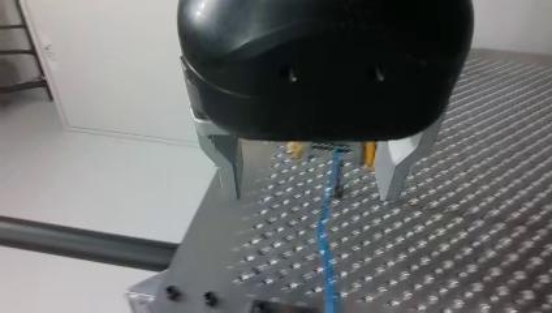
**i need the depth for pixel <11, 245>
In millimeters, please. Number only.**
397

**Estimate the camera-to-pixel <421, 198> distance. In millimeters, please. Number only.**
419

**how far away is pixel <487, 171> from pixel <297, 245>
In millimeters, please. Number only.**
257

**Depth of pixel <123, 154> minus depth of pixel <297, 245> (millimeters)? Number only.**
1264

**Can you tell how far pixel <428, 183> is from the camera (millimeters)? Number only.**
441

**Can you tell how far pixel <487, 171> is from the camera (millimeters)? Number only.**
462

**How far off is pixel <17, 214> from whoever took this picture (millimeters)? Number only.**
1335

